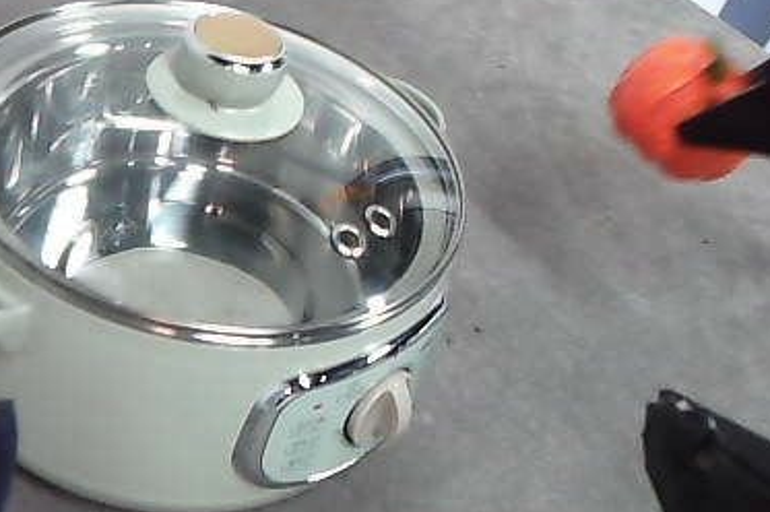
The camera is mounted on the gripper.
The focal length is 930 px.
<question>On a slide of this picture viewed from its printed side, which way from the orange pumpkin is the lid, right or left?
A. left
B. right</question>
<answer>A</answer>
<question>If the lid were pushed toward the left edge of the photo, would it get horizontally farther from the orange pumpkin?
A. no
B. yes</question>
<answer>B</answer>
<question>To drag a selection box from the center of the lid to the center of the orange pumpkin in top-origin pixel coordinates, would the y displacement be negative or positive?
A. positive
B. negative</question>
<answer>B</answer>
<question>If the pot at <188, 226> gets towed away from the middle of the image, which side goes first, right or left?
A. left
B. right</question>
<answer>A</answer>
